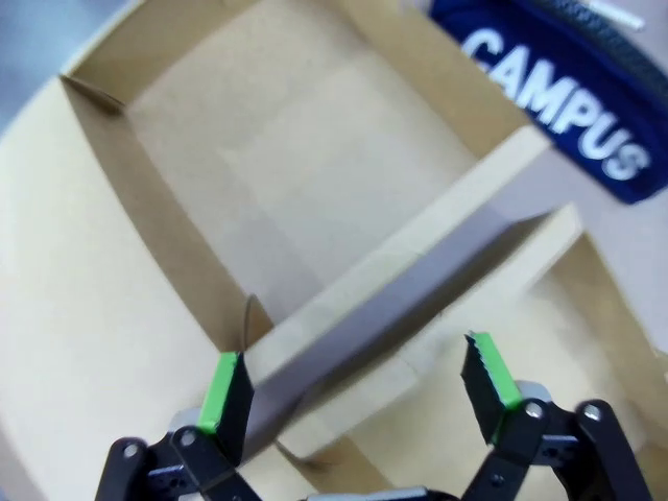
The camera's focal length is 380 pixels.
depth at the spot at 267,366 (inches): 6
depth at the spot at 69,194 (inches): 7
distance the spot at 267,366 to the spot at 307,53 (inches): 9
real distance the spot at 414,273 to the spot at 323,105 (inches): 5
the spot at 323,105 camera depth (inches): 10
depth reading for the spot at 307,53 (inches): 10
